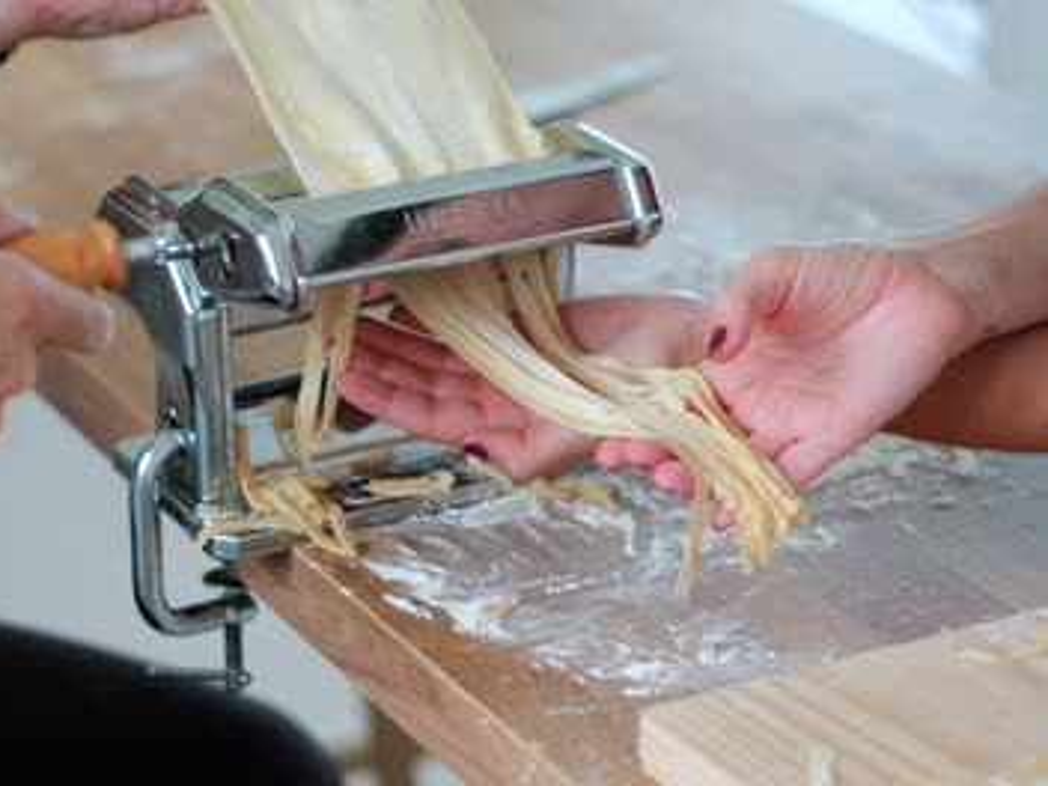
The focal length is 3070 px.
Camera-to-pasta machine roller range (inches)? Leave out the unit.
41.4
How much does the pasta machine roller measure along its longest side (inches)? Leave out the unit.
7.9
